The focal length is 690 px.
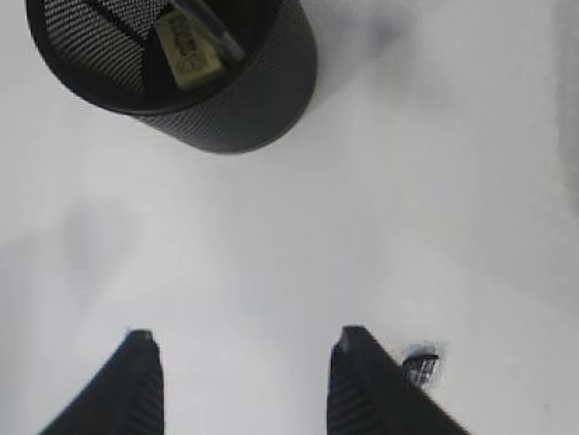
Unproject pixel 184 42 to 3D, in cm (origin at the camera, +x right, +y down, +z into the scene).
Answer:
(-4.6, -7.6, 29.5)

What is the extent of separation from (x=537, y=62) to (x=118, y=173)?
0.186m

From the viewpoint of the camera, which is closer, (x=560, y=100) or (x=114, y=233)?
(x=560, y=100)

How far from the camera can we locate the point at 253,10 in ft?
0.989

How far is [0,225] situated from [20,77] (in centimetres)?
7.1

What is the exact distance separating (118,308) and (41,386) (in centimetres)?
5.3

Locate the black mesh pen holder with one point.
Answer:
[174, 21]

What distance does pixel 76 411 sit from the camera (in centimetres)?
8.8

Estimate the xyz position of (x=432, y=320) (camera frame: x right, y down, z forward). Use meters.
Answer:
(0.058, 0.042, 0.287)

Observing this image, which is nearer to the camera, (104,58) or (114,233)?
(104,58)

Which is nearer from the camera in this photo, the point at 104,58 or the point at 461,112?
the point at 104,58

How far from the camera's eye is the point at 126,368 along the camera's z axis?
0.099 m

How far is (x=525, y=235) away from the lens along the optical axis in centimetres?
28.3

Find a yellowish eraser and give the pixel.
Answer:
(188, 49)

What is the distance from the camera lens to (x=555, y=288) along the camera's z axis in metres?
0.280

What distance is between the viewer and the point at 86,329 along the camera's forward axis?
31.2 centimetres

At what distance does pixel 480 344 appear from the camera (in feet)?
0.931

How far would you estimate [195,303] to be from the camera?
304 mm

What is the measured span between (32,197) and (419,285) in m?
0.182
